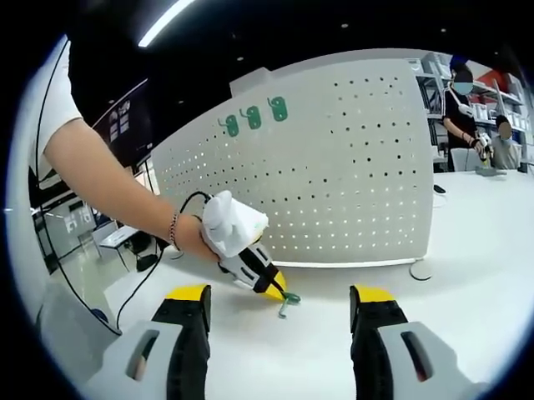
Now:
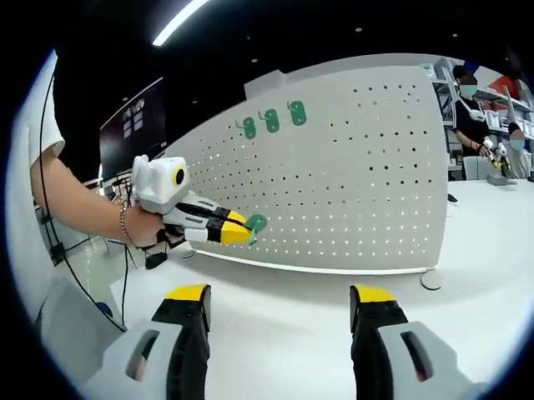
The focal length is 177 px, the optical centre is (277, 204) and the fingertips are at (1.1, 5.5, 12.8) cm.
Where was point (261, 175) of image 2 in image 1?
[245, 172]
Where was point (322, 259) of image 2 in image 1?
[309, 253]
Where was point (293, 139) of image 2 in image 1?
[275, 135]
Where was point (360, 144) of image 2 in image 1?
[342, 137]
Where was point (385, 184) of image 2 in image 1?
[368, 176]
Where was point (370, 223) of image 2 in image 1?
[355, 216]
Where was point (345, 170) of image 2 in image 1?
[328, 163]
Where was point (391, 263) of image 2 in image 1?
[379, 255]
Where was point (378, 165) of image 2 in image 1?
[361, 157]
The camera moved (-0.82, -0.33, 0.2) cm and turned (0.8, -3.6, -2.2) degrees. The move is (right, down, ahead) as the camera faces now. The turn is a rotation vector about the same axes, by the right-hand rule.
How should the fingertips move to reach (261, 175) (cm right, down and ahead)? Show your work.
Match in image 1: (245, 172)
Lens distortion: small
Corrected for the turn = (245, 172) rotated by (-0.8, 3.6, 2.2) degrees = (258, 174)
Disparity in x = 258 - 261 = -3 px, too small to triangulate
Depth by eye: about 34.5 cm
Right of the camera = (x - centre x) * depth / focal length = (261 - 277) * 34.5 / 177 = -3.1 cm
Down from the camera = (y - centre y) * depth / focal length = (175 - 204) * 34.5 / 177 = -5.7 cm
Offset = (right, down, depth) - fingertips = (-3.1, -5.7, 34.5) - (1.1, 5.5, 12.8) = (-4.2, -11.2, 21.7) cm
Between the fingers? no
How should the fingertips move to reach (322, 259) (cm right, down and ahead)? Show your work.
Match in image 1: (309, 253)
Lens distortion: small
Corrected for the turn = (309, 253) rotated by (-0.8, 3.6, 2.2) degrees = (319, 258)
Disparity in x = 319 - 322 = -3 px, too small to triangulate
Depth by eye: about 33.9 cm
Right of the camera: about 9.2 cm
Down from the camera: about 11.2 cm
Offset = (right, down, depth) - fingertips = (9.2, 11.2, 33.9) - (1.1, 5.5, 12.8) = (8.1, 5.7, 21.1) cm
Between the fingers? no
